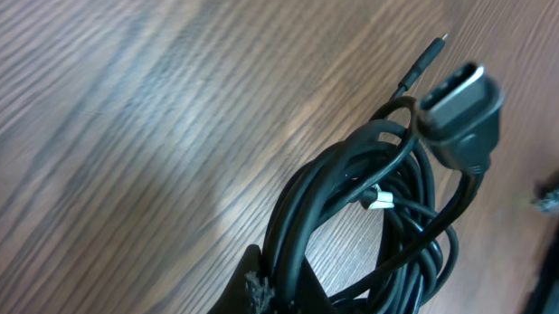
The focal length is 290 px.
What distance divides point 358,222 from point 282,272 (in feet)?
0.621

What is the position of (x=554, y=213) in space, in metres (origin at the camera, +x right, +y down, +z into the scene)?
(0.350, 0.071, 0.368)

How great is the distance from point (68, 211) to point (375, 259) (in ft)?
0.764

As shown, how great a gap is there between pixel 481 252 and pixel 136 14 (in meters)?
0.388

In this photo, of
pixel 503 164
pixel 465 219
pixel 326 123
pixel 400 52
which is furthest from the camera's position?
pixel 503 164

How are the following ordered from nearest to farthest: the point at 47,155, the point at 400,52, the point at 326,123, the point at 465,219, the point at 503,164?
the point at 47,155, the point at 326,123, the point at 400,52, the point at 465,219, the point at 503,164

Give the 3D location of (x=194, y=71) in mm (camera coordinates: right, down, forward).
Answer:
(-58, -57, 198)

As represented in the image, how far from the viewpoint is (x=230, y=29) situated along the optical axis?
0.684ft

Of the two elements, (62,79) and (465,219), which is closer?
(62,79)

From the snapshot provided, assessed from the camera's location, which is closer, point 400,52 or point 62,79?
point 62,79

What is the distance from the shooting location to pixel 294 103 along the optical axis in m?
0.227

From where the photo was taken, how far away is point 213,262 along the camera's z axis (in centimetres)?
20.2

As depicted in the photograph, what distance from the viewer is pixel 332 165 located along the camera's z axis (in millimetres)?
90

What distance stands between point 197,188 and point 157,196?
1.00 inches

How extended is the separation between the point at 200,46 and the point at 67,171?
113 mm

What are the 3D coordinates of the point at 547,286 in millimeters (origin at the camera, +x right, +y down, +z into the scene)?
(320, 154, 345)

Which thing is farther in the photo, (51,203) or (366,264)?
(366,264)

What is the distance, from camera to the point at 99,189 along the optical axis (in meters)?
0.176

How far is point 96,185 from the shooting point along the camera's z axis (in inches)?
6.92

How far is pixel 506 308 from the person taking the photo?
1.082 feet

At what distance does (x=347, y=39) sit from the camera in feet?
0.811

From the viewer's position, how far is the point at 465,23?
0.306m

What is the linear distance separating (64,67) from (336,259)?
0.758 ft
